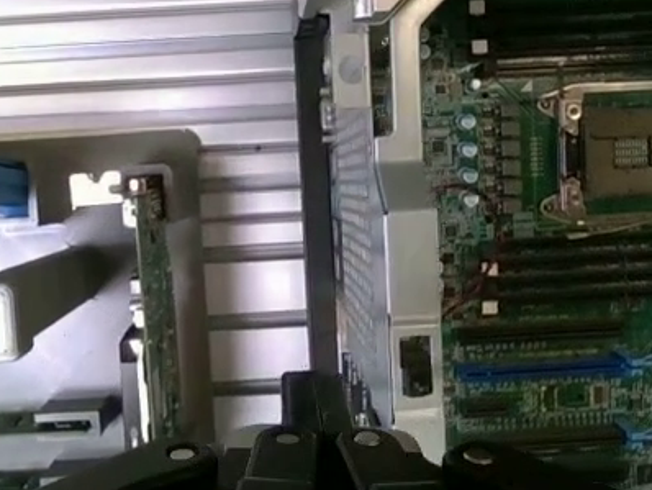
### depth from camera for the spot at pixel (469, 125)
Give it in mm. Digits only.
351

### Camera-to-spot at pixel (277, 272) range, in mm? Digits only.
373

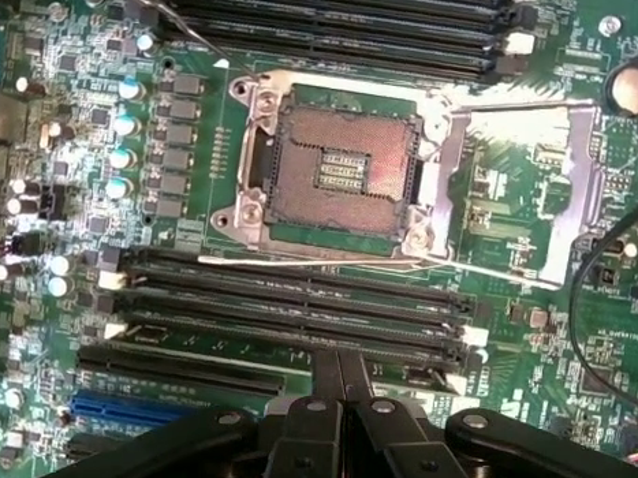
### depth from camera for the spot at pixel (635, 260)
Give it in mm. Digits only.
227

### Camera-to-spot at pixel (133, 335) range, in mm? Digits only.
223

